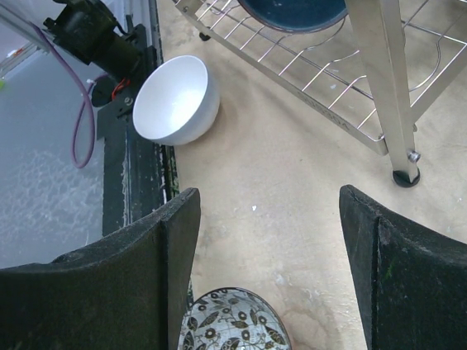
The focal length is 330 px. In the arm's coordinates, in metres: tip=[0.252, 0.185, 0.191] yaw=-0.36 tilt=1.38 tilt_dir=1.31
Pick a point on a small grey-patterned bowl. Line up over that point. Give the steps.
Small grey-patterned bowl: at (230, 319)
Where the gripper would land: (357, 252)
Gap right in the picture ≈ -0.121 m
Gap up in the picture ≈ -0.054 m
Picture right, in the arm's axes = (cos(yaw), sin(yaw)) = (cos(-0.36), sin(-0.36)) = (0.936, -0.352)
Picture up, in the arm's axes = (-sin(yaw), cos(yaw)) = (0.352, 0.936)
Move = gap right × picture right + gap up × picture up = -0.121 × (0.936, -0.352) + (-0.054) × (0.352, 0.936) = (-0.132, -0.008) m
Goal = tip + move = (0.252, 0.185) + (-0.132, -0.008) = (0.120, 0.177) m
Distance to move = √((-0.132)² + (-0.008)²) = 0.132 m
Lined up before the move (within 0.02 m)? 0.132 ≥ 0.02, so no
